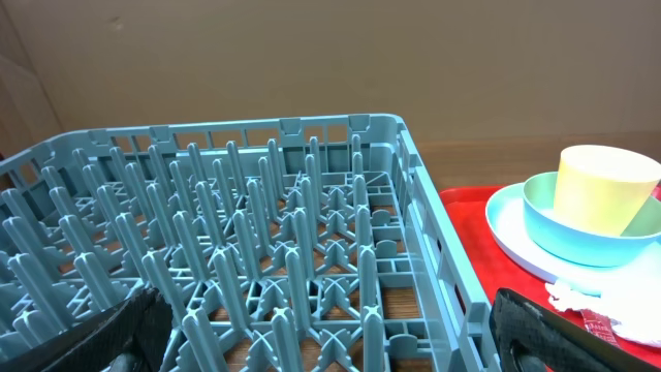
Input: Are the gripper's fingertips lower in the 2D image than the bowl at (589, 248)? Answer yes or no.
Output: Yes.
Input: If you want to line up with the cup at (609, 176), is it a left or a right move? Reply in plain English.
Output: Relative to the gripper, the cup at (609, 176) is on the right.
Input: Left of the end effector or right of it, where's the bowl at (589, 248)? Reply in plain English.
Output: Relative to the gripper, the bowl at (589, 248) is on the right.
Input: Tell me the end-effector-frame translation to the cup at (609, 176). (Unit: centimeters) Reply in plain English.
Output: The hand-frame displacement from the fingertips to the cup at (609, 176) is 24.6 cm right, 4.7 cm down and 19.6 cm forward.
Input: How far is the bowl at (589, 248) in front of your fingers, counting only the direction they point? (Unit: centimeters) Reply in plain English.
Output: For the fingertips to be even with the bowl at (589, 248), the arm must advance 17.4 cm.
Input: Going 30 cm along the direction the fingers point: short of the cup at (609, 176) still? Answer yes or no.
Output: No.
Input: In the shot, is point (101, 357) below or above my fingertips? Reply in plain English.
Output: In the shot, point (101, 357) is below the fingertips.
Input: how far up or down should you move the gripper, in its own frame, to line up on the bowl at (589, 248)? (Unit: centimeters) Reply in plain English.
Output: The gripper's vertical error to the bowl at (589, 248), expressed in its own frame, is 10.9 cm down.
